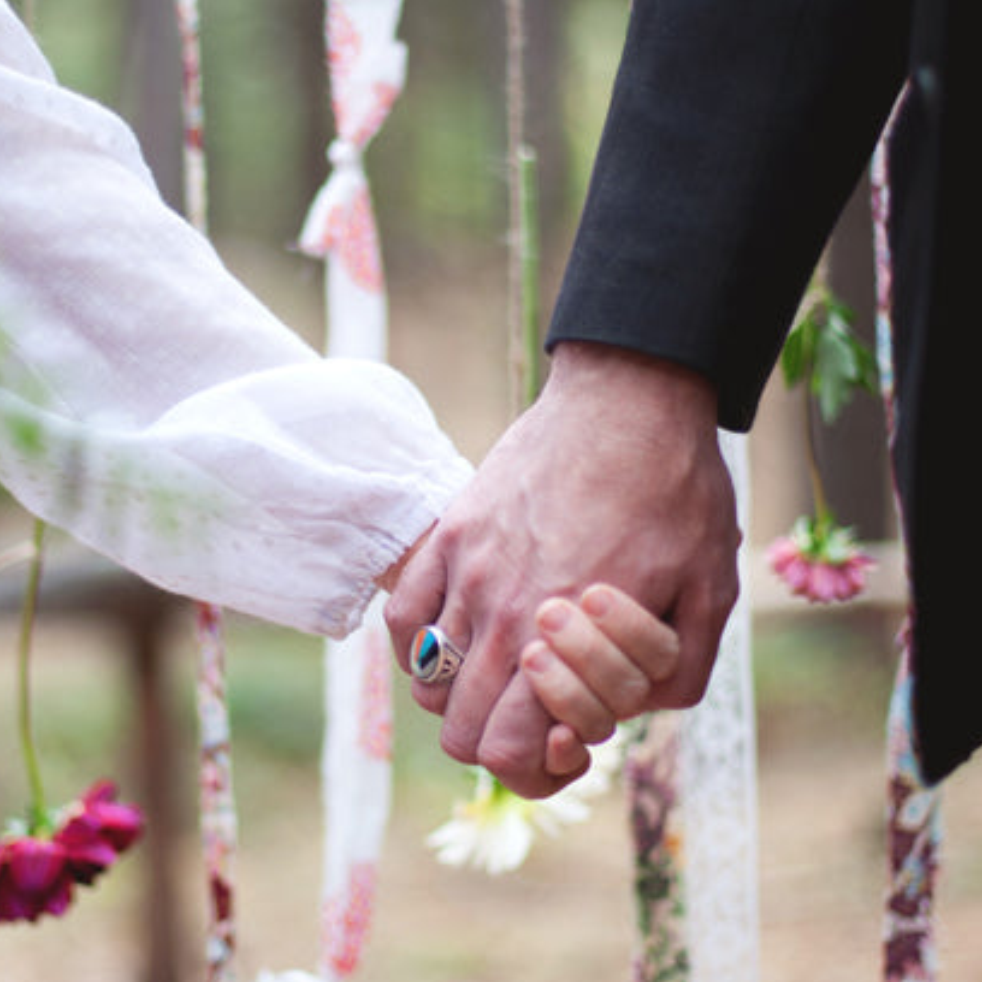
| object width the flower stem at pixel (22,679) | 0.4cm |
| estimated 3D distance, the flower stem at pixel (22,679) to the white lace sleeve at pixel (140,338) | 17.4cm |
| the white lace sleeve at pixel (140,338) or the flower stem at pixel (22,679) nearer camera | The white lace sleeve |
